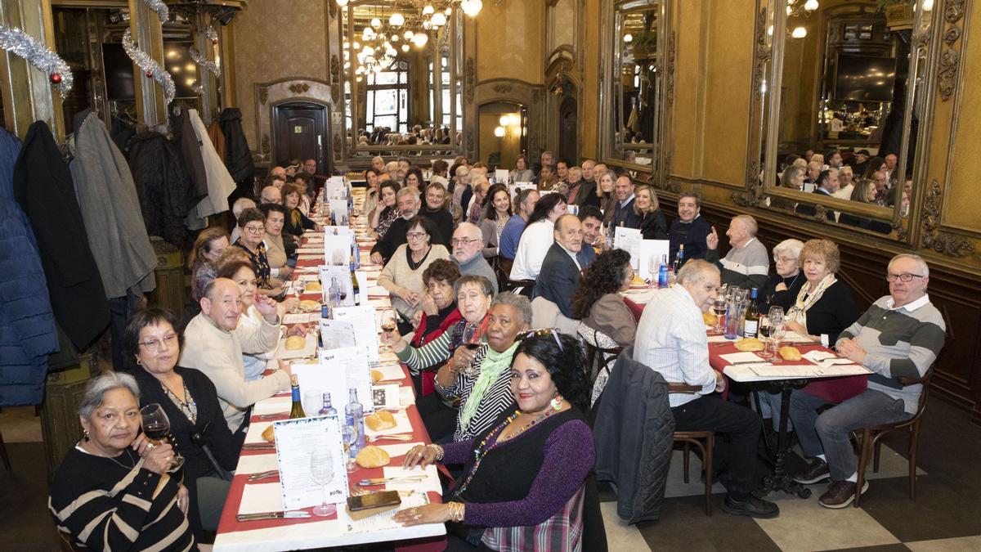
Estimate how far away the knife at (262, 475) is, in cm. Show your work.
Opposite edges: (247, 478), (278, 473)
Real span across the view ≈ 12.4 cm
Span in the image = sqrt((278 - 247)^2 + (478 - 473)^2) = 31 px
Focal length ≈ 780 px
Distance from the camera = focal length * real span / span in the image = 780 * 12.4 / 31 = 312.0 cm
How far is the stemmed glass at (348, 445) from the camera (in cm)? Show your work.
Opposite edges: (343, 423), (351, 472)
Real span across the view ≈ 20.1 cm
Span in the image = sqrt((351 - 343)^2 + (472 - 423)^2) = 50 px
Distance from the camera = focal length * real span / span in the image = 780 * 20.1 / 50 = 313.6 cm
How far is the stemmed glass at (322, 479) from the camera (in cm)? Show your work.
Opposite edges: (320, 447), (324, 516)
Real span across the view ≈ 23.4 cm
Span in the image = sqrt((324 - 320)^2 + (516 - 447)^2) = 69 px
Distance from the camera = focal length * real span / span in the image = 780 * 23.4 / 69 = 264.5 cm
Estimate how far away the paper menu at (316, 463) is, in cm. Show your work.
Opposite edges: (304, 417), (315, 507)
Real span across the view ≈ 30.2 cm
Span in the image = sqrt((315 - 304)^2 + (507 - 417)^2) = 91 px
Distance from the camera = focal length * real span / span in the image = 780 * 30.2 / 91 = 258.9 cm
